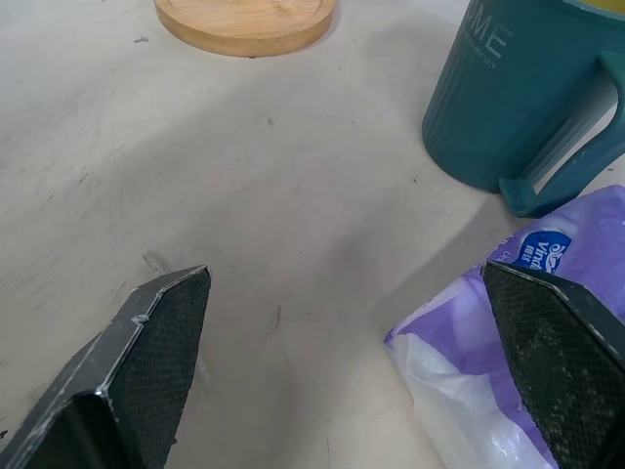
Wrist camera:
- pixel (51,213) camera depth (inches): 6.2
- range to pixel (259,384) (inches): 4.9
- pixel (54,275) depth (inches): 5.6
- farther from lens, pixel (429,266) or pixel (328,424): pixel (429,266)
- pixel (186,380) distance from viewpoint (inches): 3.2
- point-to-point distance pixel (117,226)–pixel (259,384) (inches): 3.4
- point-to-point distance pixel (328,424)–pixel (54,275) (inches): 4.4
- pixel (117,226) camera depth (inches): 6.2
